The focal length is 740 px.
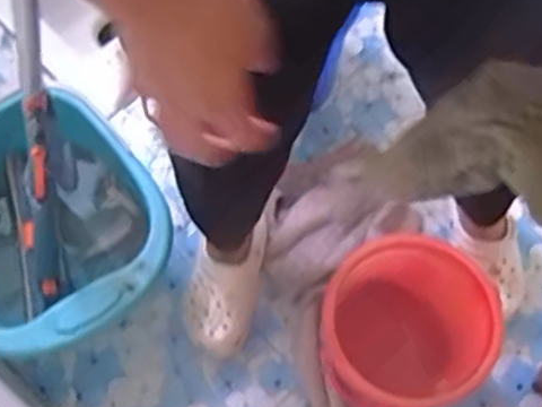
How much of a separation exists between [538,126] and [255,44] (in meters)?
0.17

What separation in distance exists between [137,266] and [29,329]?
156mm

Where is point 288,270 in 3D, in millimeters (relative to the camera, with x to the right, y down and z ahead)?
(25, 101, 1104)

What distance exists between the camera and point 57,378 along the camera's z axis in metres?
1.07

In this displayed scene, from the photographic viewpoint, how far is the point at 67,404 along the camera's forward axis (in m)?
1.06

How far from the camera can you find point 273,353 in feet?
3.64

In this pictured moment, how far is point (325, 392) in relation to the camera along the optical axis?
3.450ft

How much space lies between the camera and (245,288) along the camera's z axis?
1.06 metres

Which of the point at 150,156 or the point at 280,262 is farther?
the point at 150,156

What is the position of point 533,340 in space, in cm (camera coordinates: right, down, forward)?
(39.3, 20.7, 111.7)

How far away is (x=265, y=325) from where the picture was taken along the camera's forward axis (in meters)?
1.14

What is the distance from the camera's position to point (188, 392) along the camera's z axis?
42.74 inches

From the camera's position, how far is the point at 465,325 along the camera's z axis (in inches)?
40.11

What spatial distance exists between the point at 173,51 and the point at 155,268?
565 millimetres

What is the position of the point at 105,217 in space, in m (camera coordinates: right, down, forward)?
(-0.268, 0.024, 1.194)

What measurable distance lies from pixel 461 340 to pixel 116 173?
1.967 feet

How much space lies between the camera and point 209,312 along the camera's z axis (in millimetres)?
1062

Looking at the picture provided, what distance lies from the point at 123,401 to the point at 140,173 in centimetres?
34.8

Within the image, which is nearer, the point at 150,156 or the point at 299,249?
the point at 299,249

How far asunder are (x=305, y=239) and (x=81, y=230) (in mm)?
362
